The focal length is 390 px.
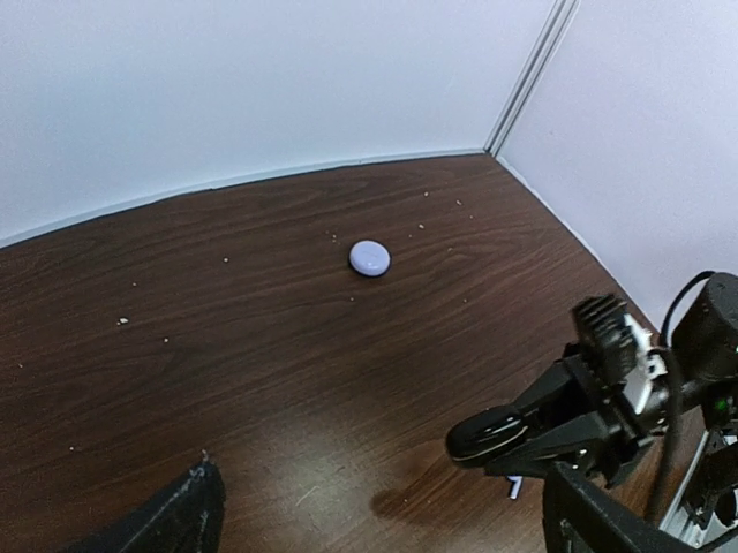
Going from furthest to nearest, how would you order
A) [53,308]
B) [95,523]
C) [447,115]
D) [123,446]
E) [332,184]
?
1. [447,115]
2. [332,184]
3. [53,308]
4. [123,446]
5. [95,523]

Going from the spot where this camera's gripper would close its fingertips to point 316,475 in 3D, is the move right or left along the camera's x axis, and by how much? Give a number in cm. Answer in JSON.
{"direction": "left", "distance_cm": 5.6}

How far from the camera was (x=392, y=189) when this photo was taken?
0.60 m

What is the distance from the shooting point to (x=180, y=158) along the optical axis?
457 mm

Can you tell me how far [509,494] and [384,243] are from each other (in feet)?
1.13

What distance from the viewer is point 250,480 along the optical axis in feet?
0.95

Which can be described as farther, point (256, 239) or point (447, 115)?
point (447, 115)

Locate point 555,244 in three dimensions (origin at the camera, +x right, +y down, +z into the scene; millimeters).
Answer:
(314, -77, 644)

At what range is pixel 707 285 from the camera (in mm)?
197

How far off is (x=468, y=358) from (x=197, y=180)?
1.422 feet

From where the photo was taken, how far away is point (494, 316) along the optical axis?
1.604 feet

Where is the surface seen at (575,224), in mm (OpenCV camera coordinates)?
(414, -135, 741)

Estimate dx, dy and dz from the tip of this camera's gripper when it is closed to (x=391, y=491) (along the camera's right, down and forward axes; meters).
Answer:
(0.010, 0.130, 0.224)

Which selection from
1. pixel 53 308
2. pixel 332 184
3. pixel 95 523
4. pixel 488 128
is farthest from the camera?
pixel 488 128

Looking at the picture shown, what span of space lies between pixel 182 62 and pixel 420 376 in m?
0.45

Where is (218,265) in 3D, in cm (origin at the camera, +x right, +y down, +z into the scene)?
(-18.5, -2.6, 42.1)

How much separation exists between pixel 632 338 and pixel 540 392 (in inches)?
3.33

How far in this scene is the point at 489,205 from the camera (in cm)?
65.6

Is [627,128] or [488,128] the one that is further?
[488,128]

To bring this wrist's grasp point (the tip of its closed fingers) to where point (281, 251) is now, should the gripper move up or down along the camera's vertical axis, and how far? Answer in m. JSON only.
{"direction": "up", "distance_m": 0.097}

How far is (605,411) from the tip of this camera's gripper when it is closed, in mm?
185

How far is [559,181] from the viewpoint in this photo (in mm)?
746

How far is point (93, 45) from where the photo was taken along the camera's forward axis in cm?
27.9

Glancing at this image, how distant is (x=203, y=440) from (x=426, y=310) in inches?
11.32

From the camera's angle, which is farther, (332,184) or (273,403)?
(332,184)

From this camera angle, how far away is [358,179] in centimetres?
59.7

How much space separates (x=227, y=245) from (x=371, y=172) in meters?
0.28
